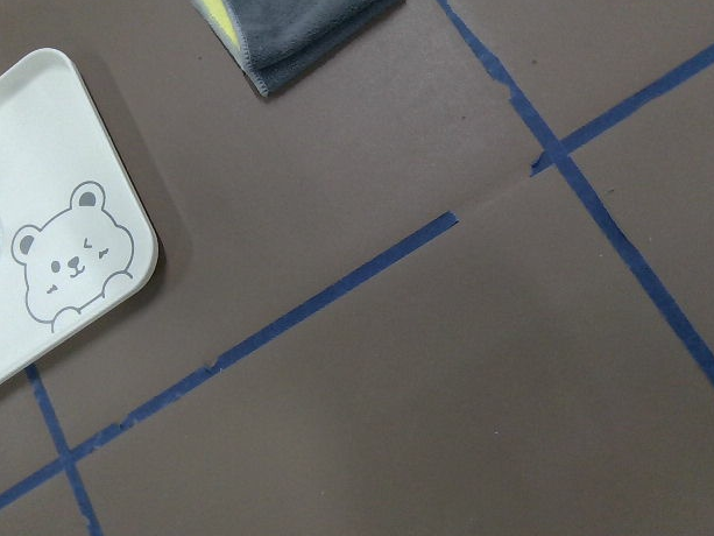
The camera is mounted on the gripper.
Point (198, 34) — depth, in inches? roughly 16.0 inches
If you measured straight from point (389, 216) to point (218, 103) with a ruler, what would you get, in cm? roughly 15.7 centimeters
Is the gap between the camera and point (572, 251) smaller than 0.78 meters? yes
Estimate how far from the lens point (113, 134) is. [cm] roughly 41.4 centimeters
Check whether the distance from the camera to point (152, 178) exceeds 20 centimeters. yes
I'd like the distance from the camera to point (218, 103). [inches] roughly 15.5 inches
